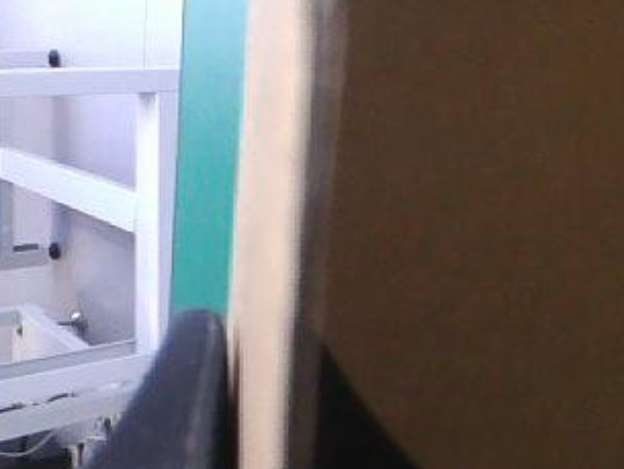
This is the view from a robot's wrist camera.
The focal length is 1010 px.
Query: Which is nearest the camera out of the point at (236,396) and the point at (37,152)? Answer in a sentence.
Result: When the point at (236,396) and the point at (37,152) are compared by distance to the camera, the closer is the point at (236,396).
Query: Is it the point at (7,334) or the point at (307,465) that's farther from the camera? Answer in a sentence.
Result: Comparing the point at (307,465) and the point at (7,334), the more distant object is the point at (7,334).
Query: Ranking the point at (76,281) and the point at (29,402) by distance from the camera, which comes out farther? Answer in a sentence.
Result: Of the point at (76,281) and the point at (29,402), the one sitting further away is the point at (76,281).
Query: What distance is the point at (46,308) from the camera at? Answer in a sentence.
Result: The camera is separated from the point at (46,308) by 3.22 meters.
